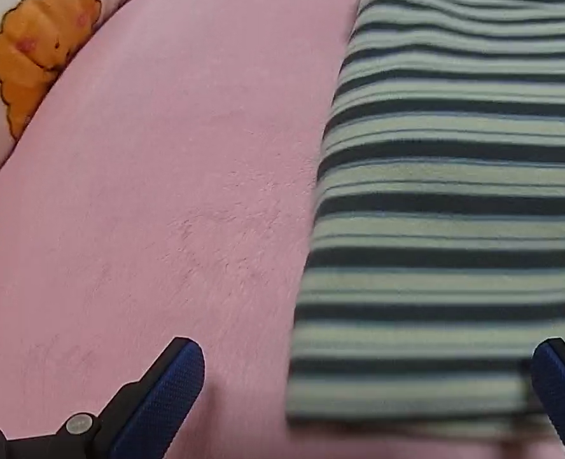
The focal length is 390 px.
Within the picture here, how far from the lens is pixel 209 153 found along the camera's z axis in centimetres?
21.0

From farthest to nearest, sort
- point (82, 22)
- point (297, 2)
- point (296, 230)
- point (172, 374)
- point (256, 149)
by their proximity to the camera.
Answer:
point (82, 22), point (297, 2), point (256, 149), point (296, 230), point (172, 374)

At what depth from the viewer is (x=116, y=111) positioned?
0.892 ft

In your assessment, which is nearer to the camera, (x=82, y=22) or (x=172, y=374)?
(x=172, y=374)

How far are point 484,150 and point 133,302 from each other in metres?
0.162

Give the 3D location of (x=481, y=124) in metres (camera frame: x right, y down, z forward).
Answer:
(0.066, -0.037, 0.117)

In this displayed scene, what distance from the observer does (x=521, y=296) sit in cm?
10.1

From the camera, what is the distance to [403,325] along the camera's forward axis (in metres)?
0.110

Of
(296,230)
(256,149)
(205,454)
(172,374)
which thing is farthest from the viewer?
(256,149)

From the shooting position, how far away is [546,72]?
11.7 cm

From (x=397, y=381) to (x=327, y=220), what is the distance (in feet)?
0.183

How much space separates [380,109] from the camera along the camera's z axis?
5.21 inches

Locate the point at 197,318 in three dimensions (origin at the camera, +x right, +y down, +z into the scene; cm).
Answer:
(-3.7, 3.7, 16.1)

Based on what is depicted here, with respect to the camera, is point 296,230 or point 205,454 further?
point 296,230

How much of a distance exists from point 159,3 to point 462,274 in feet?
1.434

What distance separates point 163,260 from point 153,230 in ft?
0.068

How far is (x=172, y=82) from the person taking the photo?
0.265 meters

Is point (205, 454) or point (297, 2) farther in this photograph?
point (297, 2)

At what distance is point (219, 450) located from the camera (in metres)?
0.129

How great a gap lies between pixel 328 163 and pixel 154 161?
128mm

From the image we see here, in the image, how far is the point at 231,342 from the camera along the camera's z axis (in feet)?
0.494

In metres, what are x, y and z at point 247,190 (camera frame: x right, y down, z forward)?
(-0.017, -0.019, 0.187)

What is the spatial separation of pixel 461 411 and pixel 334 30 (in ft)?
0.783
